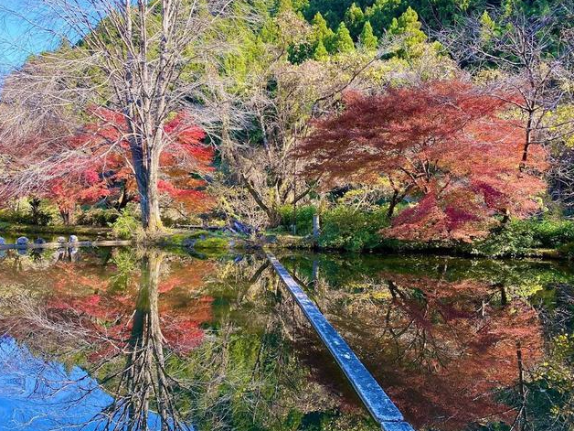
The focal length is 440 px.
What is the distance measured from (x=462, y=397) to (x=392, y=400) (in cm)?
50

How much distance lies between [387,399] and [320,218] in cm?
1048

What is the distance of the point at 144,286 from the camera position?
654cm

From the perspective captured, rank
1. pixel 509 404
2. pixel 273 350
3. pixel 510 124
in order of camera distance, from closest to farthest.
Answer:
pixel 509 404 → pixel 273 350 → pixel 510 124

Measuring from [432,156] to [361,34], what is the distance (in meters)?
13.3

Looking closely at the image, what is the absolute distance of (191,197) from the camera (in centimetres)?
1507

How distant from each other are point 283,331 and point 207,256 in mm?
6752

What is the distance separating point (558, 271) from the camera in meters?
8.64

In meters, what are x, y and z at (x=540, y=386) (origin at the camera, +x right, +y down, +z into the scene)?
(1.82, 1.23, 3.16)

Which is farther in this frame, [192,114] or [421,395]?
[192,114]

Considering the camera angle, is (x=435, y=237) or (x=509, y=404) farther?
(x=435, y=237)

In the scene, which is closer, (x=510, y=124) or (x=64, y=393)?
(x=64, y=393)

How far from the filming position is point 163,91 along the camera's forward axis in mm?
12152

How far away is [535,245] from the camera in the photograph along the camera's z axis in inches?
428

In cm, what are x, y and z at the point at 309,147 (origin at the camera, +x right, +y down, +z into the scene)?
(55, -168, 1090)

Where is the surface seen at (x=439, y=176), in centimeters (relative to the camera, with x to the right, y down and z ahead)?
(363, -94, 1051)

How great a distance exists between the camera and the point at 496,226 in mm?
10442

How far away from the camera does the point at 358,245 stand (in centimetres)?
1133

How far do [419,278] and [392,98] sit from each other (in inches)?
159

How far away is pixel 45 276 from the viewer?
7.23 meters

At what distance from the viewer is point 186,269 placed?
8.51m

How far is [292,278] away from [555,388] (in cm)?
449

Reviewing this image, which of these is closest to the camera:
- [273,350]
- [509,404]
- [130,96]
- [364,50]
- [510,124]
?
[509,404]
